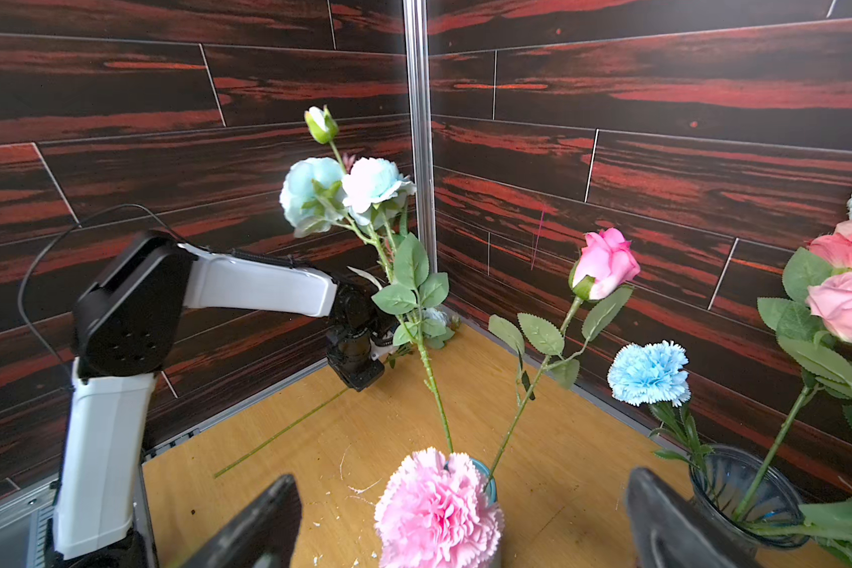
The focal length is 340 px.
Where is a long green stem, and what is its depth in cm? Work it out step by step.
Pixel: (808, 390)
Edges: (733, 519), (811, 387)
Span in the image = √((811 - 733)² + (519 - 387)²) = 153 px
Actual span ≈ 14.8 cm
Distance = focal length × actual span / span in the image = 340 × 14.8 / 153 = 32.9 cm
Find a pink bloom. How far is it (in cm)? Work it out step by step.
Pixel: (439, 526)
Edges: (381, 498), (494, 553)
Span in the image = √((494 - 381)² + (553 - 498)²) = 126 px
Actual span ≈ 7.1 cm
Distance = focal length × actual span / span in the image = 340 × 7.1 / 126 = 19.2 cm
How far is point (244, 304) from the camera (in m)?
0.40
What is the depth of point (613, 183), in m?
0.56
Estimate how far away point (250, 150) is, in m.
0.63
